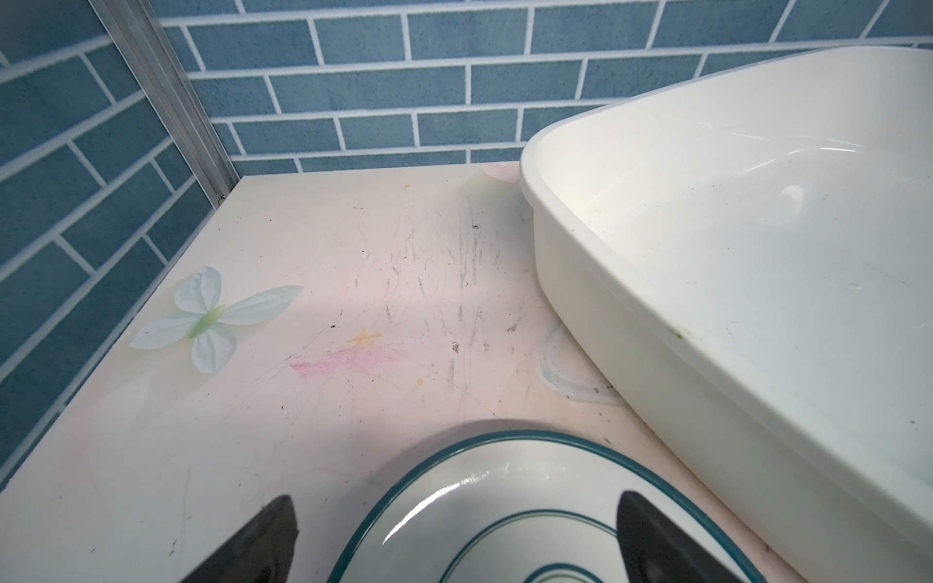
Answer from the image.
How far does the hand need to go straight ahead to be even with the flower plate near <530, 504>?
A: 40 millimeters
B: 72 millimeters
A
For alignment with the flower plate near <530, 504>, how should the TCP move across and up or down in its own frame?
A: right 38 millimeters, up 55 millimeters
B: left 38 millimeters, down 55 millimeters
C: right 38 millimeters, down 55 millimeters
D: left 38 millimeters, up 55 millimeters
C
